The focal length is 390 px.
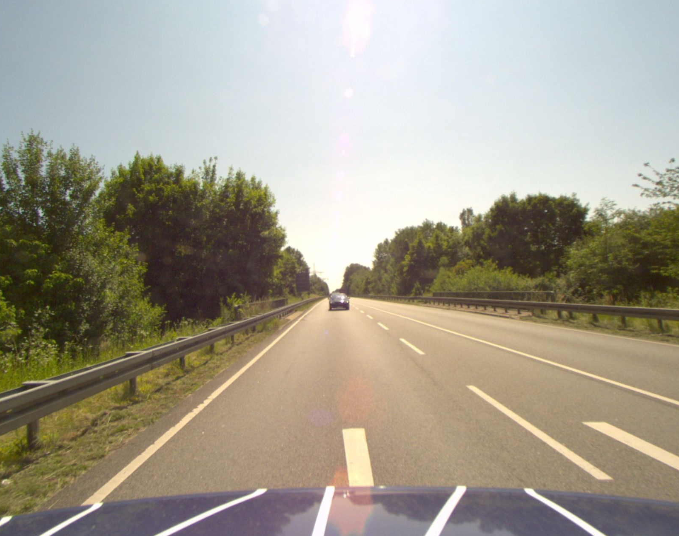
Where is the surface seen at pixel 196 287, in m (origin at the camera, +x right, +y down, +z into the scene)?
(-11.76, 1.62, 31.47)

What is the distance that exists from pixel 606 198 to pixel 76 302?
22328 millimetres

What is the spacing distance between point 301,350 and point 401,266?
2057 inches

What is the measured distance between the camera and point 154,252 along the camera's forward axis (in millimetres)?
34020

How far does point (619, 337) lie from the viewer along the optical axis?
446 inches

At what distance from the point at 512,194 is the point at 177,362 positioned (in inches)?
1880

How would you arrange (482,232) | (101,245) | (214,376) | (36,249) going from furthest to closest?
(482,232) > (101,245) > (36,249) > (214,376)

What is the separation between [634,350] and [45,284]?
13957 mm

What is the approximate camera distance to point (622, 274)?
1226 inches

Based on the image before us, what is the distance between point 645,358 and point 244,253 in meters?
25.4

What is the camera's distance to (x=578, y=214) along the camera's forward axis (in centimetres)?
4358

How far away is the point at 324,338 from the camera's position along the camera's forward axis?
13286 mm

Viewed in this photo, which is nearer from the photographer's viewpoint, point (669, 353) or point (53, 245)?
point (669, 353)

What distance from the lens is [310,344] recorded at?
12041mm

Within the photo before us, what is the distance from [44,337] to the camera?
8.19m

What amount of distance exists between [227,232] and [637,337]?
28701mm

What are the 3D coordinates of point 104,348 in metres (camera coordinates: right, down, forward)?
(-5.44, 1.87, 8.72)

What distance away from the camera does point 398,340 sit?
12084mm

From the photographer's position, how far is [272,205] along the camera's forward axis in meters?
33.0

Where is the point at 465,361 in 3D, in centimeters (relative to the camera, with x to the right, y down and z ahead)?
(275, 206, 844)

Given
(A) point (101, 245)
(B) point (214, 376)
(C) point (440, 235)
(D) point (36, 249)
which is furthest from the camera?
(C) point (440, 235)

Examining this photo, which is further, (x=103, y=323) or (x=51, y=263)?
(x=103, y=323)

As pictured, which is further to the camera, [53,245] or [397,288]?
[397,288]
